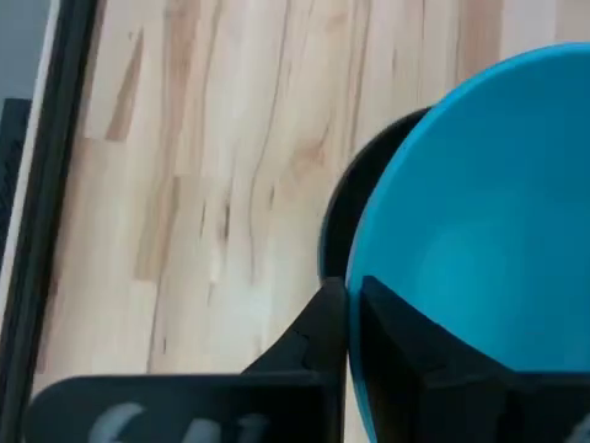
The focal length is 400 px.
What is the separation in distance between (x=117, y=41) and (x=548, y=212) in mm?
374

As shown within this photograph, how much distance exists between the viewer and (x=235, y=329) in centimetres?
32.5

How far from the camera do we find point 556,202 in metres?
0.137

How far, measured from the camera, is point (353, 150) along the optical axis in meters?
0.330

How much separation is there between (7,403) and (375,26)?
1.427ft

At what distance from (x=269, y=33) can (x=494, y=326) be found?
1.003 feet

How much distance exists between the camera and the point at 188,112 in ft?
1.148

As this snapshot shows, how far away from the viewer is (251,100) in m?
0.345

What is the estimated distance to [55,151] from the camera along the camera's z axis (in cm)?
34.8

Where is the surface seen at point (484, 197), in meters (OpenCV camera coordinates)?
(0.067, -0.008, 0.137)

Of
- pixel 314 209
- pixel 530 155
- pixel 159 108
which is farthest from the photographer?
pixel 159 108

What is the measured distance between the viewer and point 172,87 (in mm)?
354

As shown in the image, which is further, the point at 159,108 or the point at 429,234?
the point at 159,108

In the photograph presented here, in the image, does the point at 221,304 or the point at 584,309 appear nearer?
the point at 584,309

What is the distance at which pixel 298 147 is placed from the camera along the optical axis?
1.101ft

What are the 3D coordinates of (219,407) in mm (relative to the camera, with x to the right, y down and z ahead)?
(-7, 17, 35)

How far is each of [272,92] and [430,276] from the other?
0.824 feet
